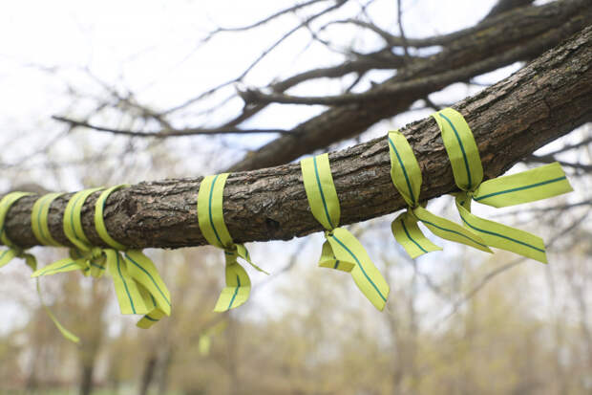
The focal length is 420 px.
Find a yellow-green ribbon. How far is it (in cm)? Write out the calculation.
Location: (340, 236)
Edges: (304, 160), (378, 309)
Size in pixels = √((378 − 304)² + (309 − 160)²) = 166 px
True size ≈ 15.8 cm
Distance = focal length × true size ÷ size in pixels = 420 × 15.8 ÷ 166 = 40.0 cm
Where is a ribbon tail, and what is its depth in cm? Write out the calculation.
Location: (523, 186)
Edges: (473, 197), (566, 178)
Size in pixels = √((566 − 473)² + (197 − 178)²) = 95 px
True size ≈ 8.2 cm
Distance = focal length × true size ÷ size in pixels = 420 × 8.2 ÷ 95 = 36.3 cm
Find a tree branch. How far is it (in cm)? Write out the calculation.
Location: (168, 131)
Edges: (53, 118), (288, 131)
Size in pixels = √((288 − 53)² + (131 − 118)²) = 235 px
True size ≈ 38.6 cm
Distance = focal length × true size ÷ size in pixels = 420 × 38.6 ÷ 235 = 69.0 cm
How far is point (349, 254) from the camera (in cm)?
38.7
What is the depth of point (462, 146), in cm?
37.2
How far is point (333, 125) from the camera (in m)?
0.76
